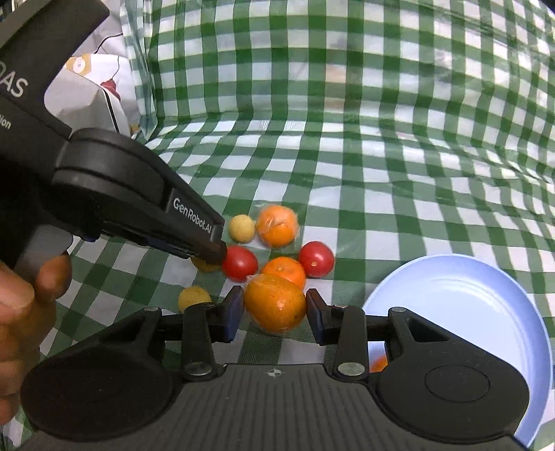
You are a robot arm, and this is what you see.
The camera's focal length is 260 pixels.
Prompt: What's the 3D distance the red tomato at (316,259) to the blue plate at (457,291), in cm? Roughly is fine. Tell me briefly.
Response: Straight-line distance, the red tomato at (316,259) to the blue plate at (457,291): 13 centimetres.

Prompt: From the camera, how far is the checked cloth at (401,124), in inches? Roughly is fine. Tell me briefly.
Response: The z-distance from the camera to the checked cloth at (401,124) is 15 inches.

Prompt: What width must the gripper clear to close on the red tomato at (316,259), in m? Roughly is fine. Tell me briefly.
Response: The span of the red tomato at (316,259) from edge to edge is 0.03 metres.

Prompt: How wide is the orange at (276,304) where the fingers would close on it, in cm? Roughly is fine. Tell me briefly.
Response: The width of the orange at (276,304) is 3 centimetres.

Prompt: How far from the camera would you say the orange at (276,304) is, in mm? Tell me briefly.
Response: The range from the camera to the orange at (276,304) is 125 millimetres.

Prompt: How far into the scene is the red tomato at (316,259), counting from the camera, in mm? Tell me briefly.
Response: Seen from the camera, the red tomato at (316,259) lies at a depth of 207 millimetres.

